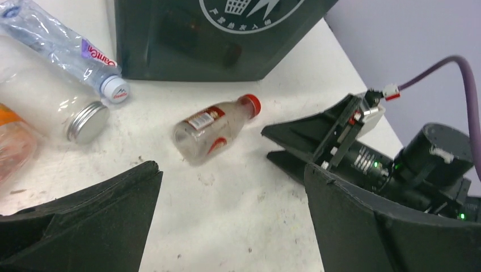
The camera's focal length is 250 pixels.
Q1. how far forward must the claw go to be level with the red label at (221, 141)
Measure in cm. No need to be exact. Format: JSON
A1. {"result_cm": 13}

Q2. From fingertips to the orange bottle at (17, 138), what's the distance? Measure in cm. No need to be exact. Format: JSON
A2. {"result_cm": 22}

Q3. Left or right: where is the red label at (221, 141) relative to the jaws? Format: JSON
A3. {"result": "left"}

